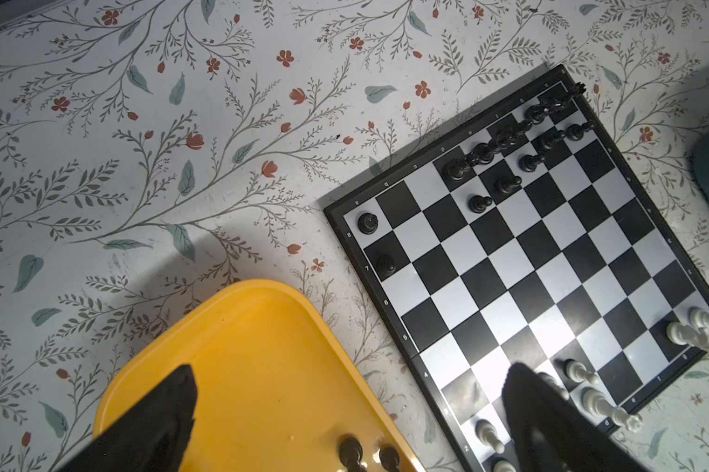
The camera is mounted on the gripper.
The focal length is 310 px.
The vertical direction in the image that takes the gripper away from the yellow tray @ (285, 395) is up.
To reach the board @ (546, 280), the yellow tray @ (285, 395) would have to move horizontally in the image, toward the right.
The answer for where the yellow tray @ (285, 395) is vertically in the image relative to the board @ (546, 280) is down.
